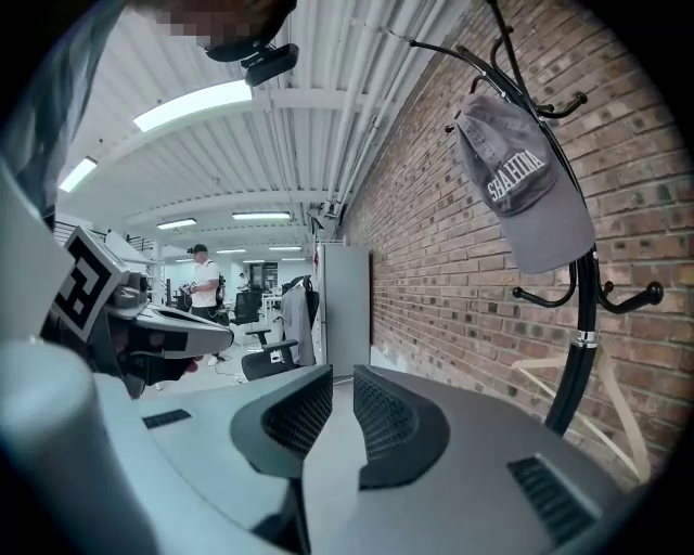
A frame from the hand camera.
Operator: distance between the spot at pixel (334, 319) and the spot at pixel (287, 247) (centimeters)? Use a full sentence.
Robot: The vector from the spot at pixel (334, 319) to the spot at pixel (287, 247) has a length of 283.4 centimeters.
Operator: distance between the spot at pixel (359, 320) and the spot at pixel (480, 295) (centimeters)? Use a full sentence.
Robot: The vector from the spot at pixel (359, 320) to the spot at pixel (480, 295) has a length of 130.1 centimeters.
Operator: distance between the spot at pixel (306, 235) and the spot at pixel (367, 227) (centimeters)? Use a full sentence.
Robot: The vector from the spot at pixel (306, 235) to the spot at pixel (367, 227) has a length of 227.0 centimeters.
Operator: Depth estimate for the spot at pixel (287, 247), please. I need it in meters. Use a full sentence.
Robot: From the lens, the spot at pixel (287, 247) is about 3.895 meters away.
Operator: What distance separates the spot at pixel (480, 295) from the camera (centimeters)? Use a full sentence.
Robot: The spot at pixel (480, 295) is at a depth of 57.3 centimeters.
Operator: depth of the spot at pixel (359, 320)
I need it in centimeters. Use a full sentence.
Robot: The spot at pixel (359, 320) lies at roughly 174.5 centimeters from the camera.
